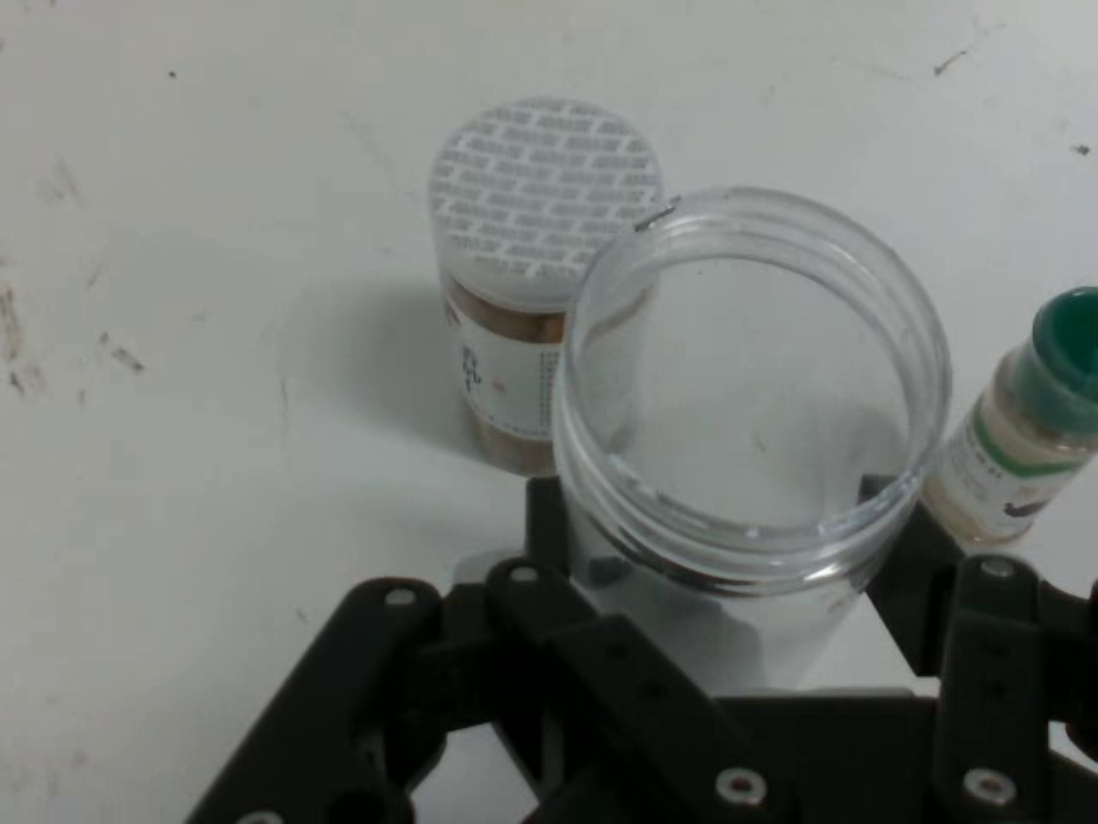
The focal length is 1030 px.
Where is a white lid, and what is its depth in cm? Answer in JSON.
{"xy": [539, 179], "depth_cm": 28.3}
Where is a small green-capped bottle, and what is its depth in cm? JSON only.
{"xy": [1026, 436], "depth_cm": 29.6}
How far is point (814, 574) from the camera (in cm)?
15.9
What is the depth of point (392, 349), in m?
0.40
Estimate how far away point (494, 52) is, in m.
0.47
